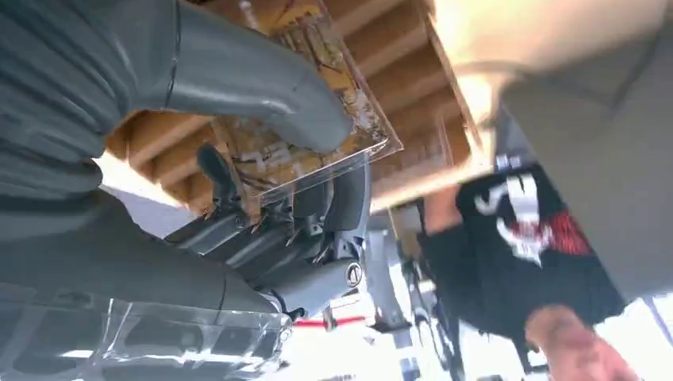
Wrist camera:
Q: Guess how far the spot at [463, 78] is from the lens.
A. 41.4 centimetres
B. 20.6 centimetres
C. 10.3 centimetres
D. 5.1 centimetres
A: A.
